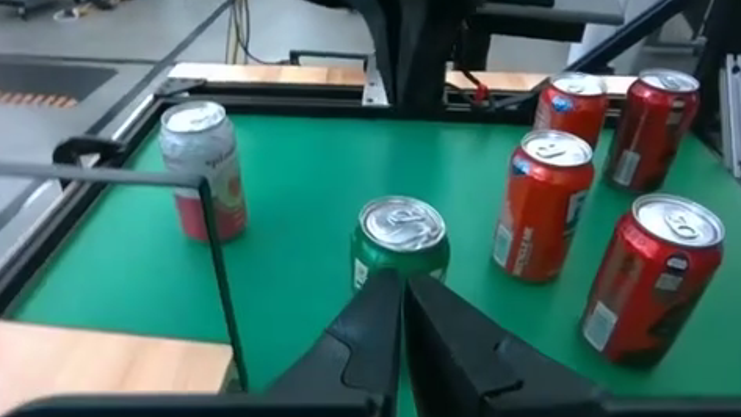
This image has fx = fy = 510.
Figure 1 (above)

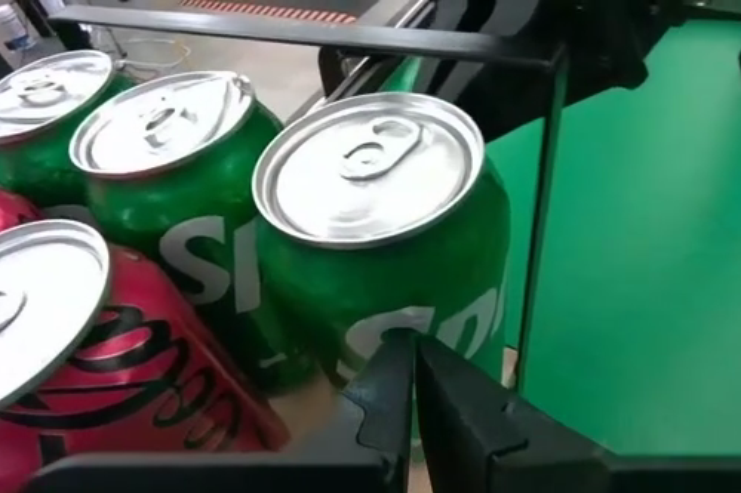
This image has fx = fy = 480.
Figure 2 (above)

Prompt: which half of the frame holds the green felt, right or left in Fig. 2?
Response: right

